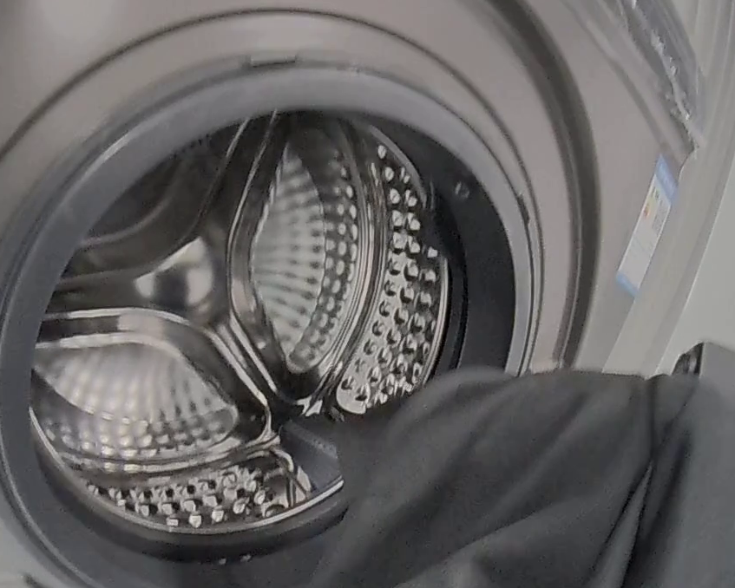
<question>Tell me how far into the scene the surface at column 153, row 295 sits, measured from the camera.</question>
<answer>17.1 inches</answer>
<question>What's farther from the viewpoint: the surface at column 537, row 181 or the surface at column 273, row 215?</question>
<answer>The surface at column 273, row 215</answer>
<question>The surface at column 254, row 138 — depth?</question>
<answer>18.7 inches</answer>
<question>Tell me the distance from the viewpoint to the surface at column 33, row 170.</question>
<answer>5.1 inches</answer>
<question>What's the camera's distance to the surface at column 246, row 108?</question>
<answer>6.5 inches</answer>
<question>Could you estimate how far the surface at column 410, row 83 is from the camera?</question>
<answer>8.1 inches</answer>
